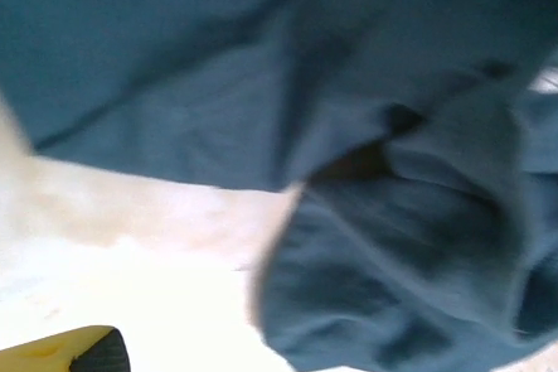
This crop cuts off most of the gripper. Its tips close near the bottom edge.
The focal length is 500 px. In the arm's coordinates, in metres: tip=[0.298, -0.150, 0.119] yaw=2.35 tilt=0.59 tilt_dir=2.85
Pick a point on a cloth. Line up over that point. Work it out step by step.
Cloth: pixel (344, 30)
Where the gripper would land: (201, 219)
Offset right in the image ≈ 0.049 m
Offset up in the image ≈ 0.068 m
Image right, in the arm's axes = (cos(yaw), sin(yaw)) = (cos(2.35), sin(2.35)) = (-0.703, 0.711)
Image up, in the arm's axes = (-sin(yaw), cos(yaw)) = (-0.711, -0.703)
Move = offset right × image right + offset up × image up = 0.049 × (-0.703, 0.711) + 0.068 × (-0.711, -0.703) = (-0.083, -0.013) m
New position = tip + move = (0.298, -0.150) + (-0.083, -0.013) = (0.215, -0.163) m
Length of the move = √((-0.083)² + (-0.013)²) = 0.084 m
Lined up to begin with (within 0.02 m)? 0.084 ≥ 0.02, so no
